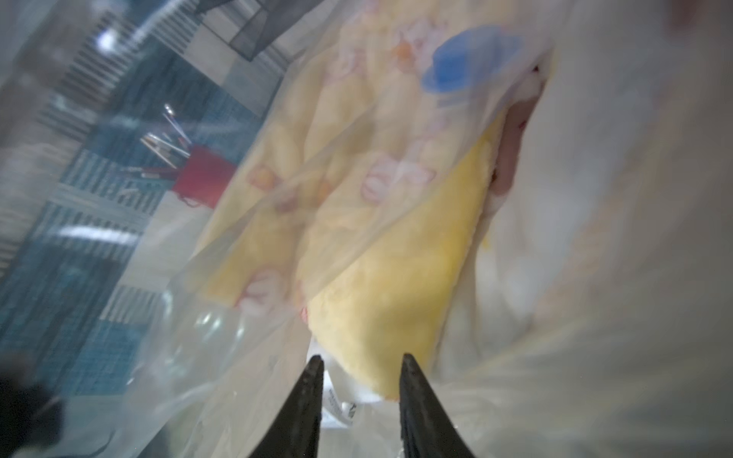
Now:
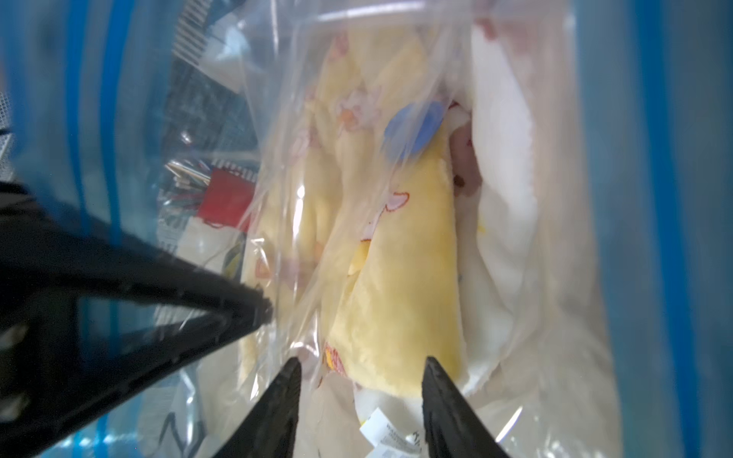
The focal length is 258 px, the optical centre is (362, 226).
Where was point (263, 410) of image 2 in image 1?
on the gripper
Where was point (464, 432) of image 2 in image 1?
on the gripper
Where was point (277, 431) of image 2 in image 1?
on the gripper
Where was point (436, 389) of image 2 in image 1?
on the gripper
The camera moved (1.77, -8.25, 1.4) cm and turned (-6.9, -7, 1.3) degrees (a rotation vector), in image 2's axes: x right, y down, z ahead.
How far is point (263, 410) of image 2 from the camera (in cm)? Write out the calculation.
In image 1: it moves with the camera, so can't triangulate
Depth by eye ≈ 6.8 cm
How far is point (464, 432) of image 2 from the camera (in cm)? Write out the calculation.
In image 1: it moves with the camera, so can't triangulate
Depth by eye ≈ 6.3 cm
